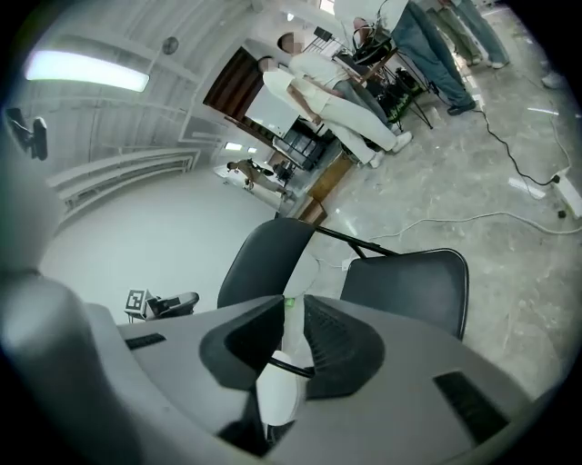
Q: Compute the depth of the seat seen at column 410, row 281 in camera coordinates. I need it in millimetres.
A: Around 286 mm.
Q: Compute the depth of point column 175, row 286 in camera coordinates. I need it in millimetres.
A: Around 970 mm.
Q: Compute the depth of point column 343, row 195 in camera coordinates. I need it in millimetres.
A: Around 1718 mm.
Q: Compute the depth of point column 199, row 126 in camera coordinates. I need it in millimetres.
A: Around 2064 mm.
Q: Compute the depth of point column 378, row 222 in camera coordinates. I need it in millimetres.
A: Around 989 mm.
Q: Compute the depth of point column 285, row 259 in camera coordinates. I need it in millimetres.
A: Around 425 mm.
